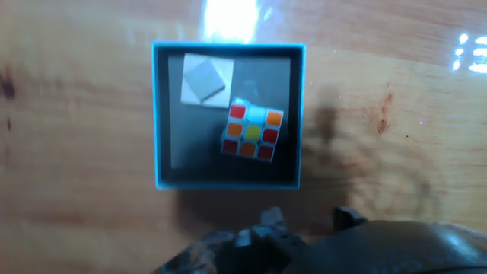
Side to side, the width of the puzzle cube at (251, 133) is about 5.4 cm.
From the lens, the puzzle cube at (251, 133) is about 35.1 cm away.
